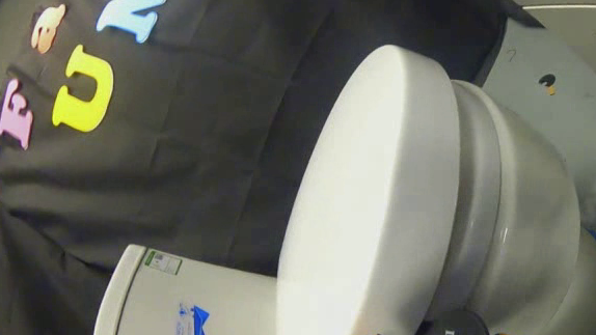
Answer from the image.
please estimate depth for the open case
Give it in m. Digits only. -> open case not found
Distance from camera to pixel x=305, y=2: does it exceed 0.7 m? Write 1 for yes and 0 for no. -> 1
